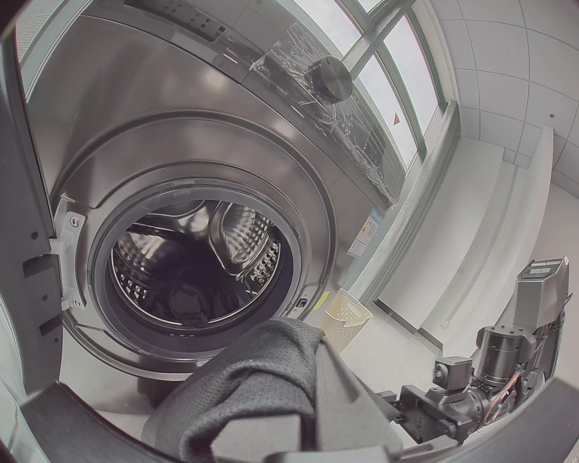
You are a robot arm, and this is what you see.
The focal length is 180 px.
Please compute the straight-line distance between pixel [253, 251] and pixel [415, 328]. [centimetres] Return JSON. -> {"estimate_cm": 226.6}
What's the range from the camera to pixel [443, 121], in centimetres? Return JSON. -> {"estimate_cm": 155.2}
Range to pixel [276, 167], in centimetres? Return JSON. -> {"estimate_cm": 21.9}
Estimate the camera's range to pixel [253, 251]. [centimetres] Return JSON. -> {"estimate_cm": 61.2}
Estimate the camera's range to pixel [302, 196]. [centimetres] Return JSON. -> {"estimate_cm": 25.6}
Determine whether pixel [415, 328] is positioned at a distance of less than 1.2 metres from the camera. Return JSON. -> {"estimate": false}
